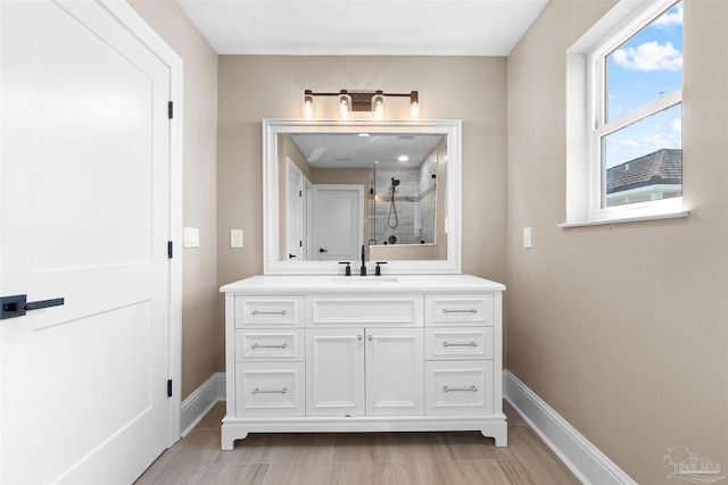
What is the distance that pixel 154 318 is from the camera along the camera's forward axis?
6.22 feet

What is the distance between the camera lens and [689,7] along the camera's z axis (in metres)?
1.24

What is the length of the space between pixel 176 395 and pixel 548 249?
2.18m

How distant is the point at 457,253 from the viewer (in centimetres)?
269

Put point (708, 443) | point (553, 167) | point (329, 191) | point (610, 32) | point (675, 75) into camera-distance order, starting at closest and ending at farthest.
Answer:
1. point (708, 443)
2. point (675, 75)
3. point (610, 32)
4. point (553, 167)
5. point (329, 191)

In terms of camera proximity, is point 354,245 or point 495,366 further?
point 354,245

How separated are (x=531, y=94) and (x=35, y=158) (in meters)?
2.43

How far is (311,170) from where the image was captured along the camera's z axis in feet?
8.80

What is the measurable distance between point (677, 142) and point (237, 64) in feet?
8.30

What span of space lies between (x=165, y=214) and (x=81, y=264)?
0.60 meters

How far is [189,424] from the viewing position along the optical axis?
223 cm

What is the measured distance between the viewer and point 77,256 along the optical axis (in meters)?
1.42

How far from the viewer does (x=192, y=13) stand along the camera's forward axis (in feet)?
7.25

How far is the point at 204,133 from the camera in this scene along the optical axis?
96.7 inches

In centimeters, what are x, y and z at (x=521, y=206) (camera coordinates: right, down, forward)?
(101, -23, 247)

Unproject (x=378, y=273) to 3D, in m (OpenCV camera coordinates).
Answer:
(0.10, 0.21, 2.67)

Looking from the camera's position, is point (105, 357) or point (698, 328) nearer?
point (698, 328)

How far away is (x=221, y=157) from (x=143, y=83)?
0.87 metres

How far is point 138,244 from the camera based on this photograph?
1.78 m

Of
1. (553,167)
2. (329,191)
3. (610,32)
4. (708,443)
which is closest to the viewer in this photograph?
(708,443)

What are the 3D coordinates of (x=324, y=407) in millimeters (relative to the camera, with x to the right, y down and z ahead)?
(-206, 866, 2020)

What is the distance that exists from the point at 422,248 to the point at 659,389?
1558 millimetres

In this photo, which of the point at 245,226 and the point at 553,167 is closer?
the point at 553,167
